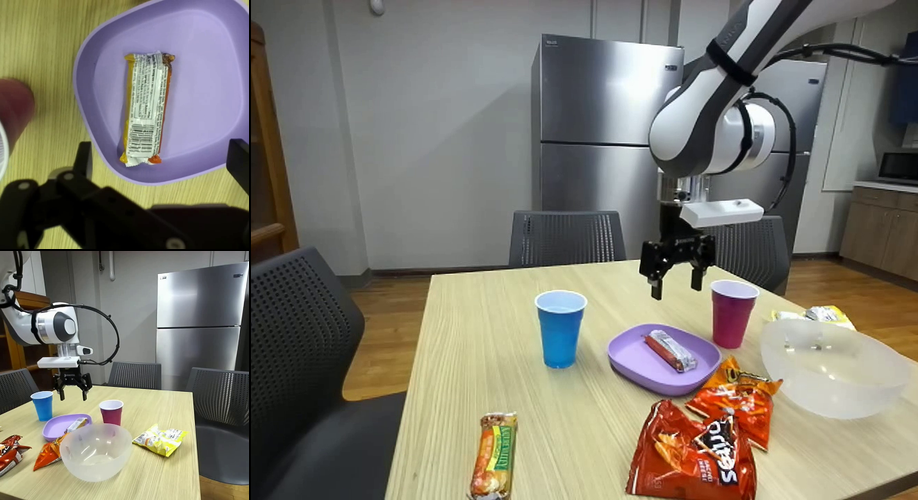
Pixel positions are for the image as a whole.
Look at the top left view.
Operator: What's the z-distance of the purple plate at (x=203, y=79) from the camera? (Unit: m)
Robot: Close to 0.277 meters.
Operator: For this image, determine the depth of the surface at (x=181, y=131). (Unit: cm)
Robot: The depth is 29.6 centimeters.
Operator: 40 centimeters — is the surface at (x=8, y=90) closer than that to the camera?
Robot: Yes
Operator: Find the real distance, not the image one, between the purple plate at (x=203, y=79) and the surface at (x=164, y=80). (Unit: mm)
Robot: About 55 millimeters apart.
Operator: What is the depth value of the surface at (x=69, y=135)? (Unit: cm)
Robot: It's 29.5 centimeters away.
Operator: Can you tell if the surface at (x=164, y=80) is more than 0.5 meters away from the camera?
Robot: No
